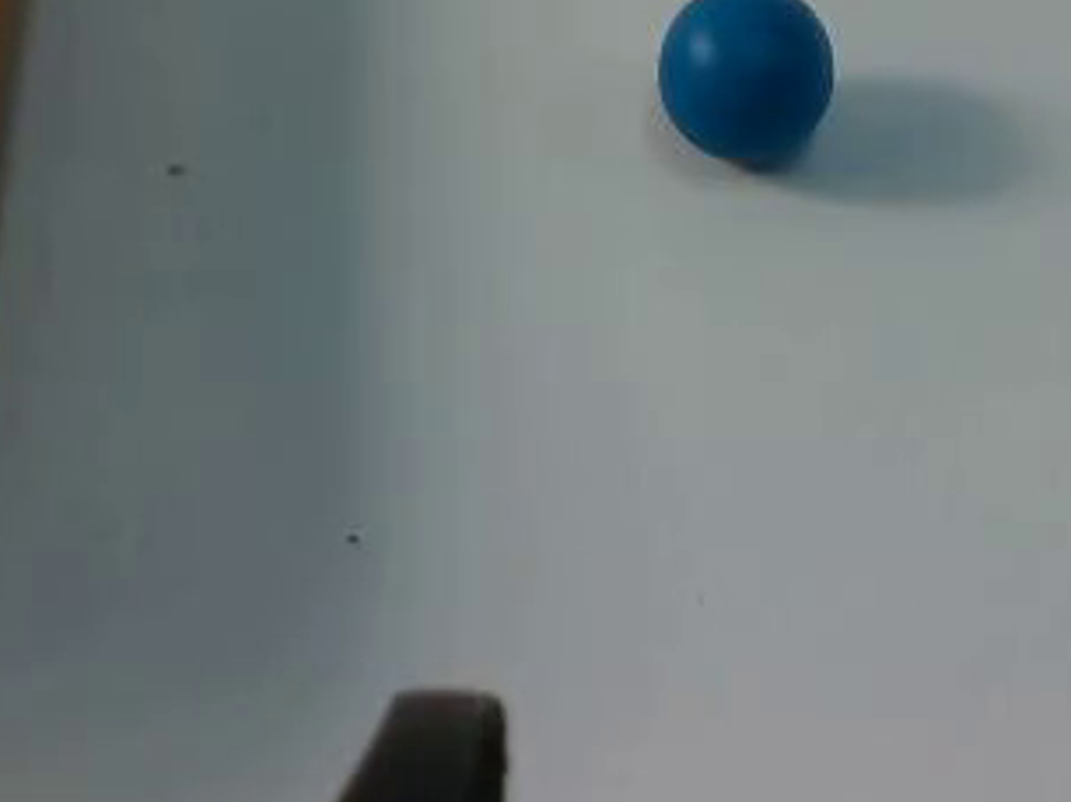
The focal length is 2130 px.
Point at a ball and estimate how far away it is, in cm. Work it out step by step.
Location: (747, 64)
Opposite edges: (659, 43), (832, 101)
Span in pixels = √((832 - 659)² + (101 - 43)²) = 182 px
True span ≈ 4.3 cm
Depth = focal length × true span / span in pixels = 2130 × 4.3 / 182 = 50.3 cm
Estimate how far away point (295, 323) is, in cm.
49.8
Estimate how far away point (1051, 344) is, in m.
0.487
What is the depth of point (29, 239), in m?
0.517
